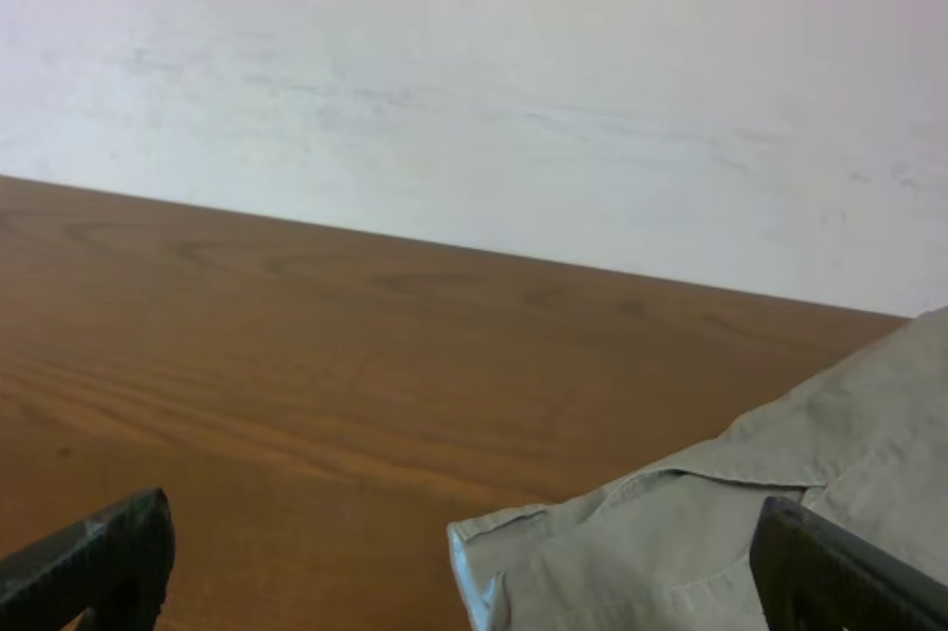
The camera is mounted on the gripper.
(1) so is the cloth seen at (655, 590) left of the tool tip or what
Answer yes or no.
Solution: No
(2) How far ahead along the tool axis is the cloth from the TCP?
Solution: 13.5 cm
